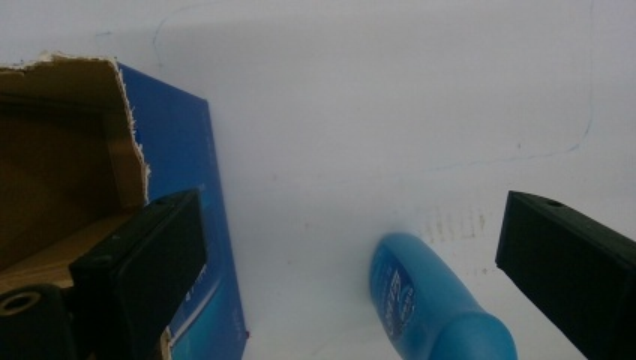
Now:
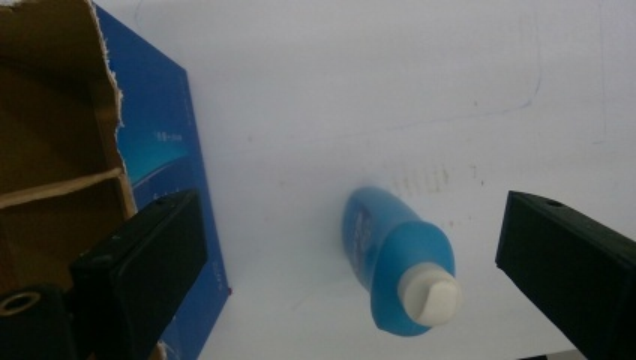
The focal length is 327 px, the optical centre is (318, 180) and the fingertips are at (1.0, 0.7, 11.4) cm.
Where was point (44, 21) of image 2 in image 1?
[60, 81]
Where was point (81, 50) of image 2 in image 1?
[97, 94]
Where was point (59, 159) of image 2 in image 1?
[71, 207]
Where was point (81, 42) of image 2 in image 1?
[99, 89]
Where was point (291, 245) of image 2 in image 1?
[314, 290]
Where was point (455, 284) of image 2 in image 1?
out of view
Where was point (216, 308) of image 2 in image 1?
[236, 353]
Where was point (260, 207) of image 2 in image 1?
[282, 250]
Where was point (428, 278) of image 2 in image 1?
out of view
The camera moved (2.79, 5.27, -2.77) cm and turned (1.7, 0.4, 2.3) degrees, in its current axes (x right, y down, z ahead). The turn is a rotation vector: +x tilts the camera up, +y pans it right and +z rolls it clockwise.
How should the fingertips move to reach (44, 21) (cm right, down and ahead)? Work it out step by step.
In image 1: (60, 81)
Lens distortion: small
Corrected for the turn = (60, 81) rotated by (-1.7, -0.4, -2.3) degrees = (55, 101)
Disparity in y = 101 − 21 = 80 px
Pixels from centre = 101 − 180 = -79 px
Depth = (focal length × move down − pixels from centre × move ahead) / disparity = (327 × 5.27 − (-79) × (-2.77)) / 80 = (1723.29 − 218.83) / 80 = 1504.46 / 80 = 18.8 cm
Right of the camera ≈ -15.9 cm
Down from the camera ≈ -9.2 cm
From the fingertips = (right, down, depth) − fingertips = (-15.9, -9.2, 18.8) − (1.0, 0.7, 11.4) = (-16.9, -9.9, 7.4) cm
Would the fingertips close on that exact spot? no
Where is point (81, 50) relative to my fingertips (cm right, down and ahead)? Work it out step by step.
In image 1: (97, 94)
Lens distortion: small
Corrected for the turn = (97, 94) rotated by (-1.7, -0.4, -2.3) degrees = (92, 113)
Disparity in y = 113 − 50 = 63 px
Pixels from centre = 113 − 180 = -67 px
Depth = (focal length × move down − pixels from centre × move ahead) / disparity = (327 × 5.27 − (-67) × (-2.77)) / 63 = (1723.29 − 185.59) / 63 = 1537.7 / 63 = 24.4 cm
Right of the camera ≈ -17.9 cm
Down from the camera ≈ -9.8 cm
From the fingertips = (right, down, depth) − fingertips = (-17.9, -9.8, 24.4) − (1.0, 0.7, 11.4) = (-18.9, -10.5, 13.0) cm
Would the fingertips close on that exact spot? no
